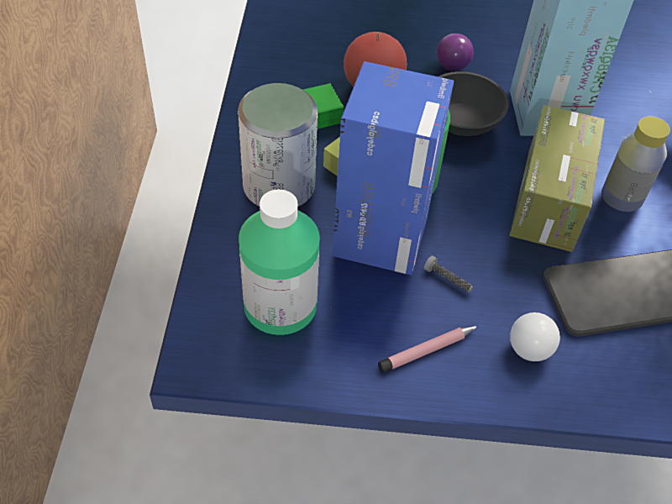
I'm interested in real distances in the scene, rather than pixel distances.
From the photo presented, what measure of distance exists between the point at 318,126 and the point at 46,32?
17.24 inches

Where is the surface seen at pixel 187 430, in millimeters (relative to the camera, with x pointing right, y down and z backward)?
(-237, 286, -1358)

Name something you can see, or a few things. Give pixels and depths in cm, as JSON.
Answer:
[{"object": "box", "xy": [559, 178], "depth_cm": 80.7}, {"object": "bowl", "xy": [475, 103], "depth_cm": 96.0}]

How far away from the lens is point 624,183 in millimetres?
850

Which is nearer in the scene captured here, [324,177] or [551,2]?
[551,2]

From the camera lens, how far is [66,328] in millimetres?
1311

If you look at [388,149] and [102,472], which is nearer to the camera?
[388,149]

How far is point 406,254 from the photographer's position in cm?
79.1

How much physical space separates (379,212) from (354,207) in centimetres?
2.2

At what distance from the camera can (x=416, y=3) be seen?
42.59 inches

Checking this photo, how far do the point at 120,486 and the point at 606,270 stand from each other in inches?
32.77

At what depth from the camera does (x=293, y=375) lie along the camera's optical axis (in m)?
0.74

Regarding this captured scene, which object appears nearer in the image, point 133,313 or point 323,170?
point 323,170

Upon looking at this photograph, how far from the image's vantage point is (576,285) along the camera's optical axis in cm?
80.5

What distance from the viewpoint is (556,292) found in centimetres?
79.9

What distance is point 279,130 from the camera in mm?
772

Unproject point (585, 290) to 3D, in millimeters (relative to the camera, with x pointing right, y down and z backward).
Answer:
(235, 36, -802)

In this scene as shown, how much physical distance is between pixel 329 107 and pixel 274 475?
650mm
